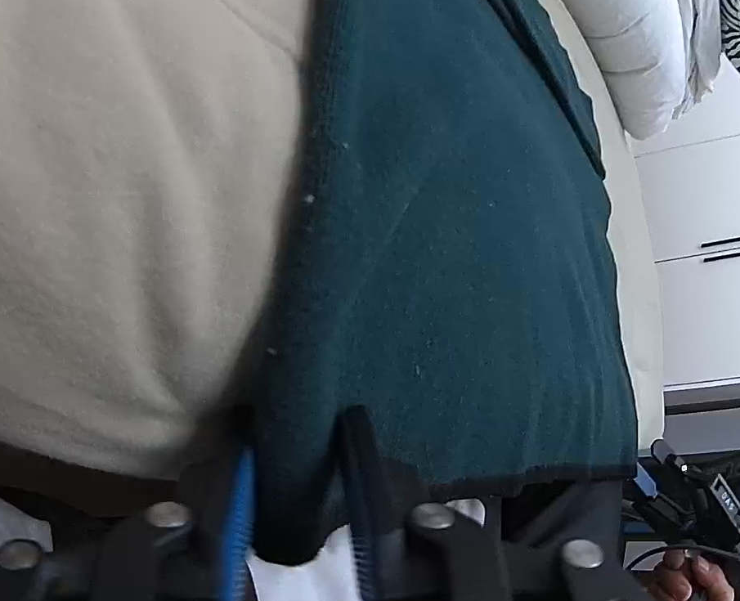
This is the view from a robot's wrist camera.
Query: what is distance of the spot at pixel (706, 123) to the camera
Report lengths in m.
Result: 1.732
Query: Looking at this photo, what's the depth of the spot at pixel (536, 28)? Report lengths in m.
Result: 0.386
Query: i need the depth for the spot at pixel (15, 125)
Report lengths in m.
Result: 0.067
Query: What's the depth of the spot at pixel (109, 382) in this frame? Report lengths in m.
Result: 0.088
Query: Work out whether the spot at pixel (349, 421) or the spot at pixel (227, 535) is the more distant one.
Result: spot at pixel (349, 421)
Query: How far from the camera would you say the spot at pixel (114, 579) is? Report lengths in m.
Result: 0.060
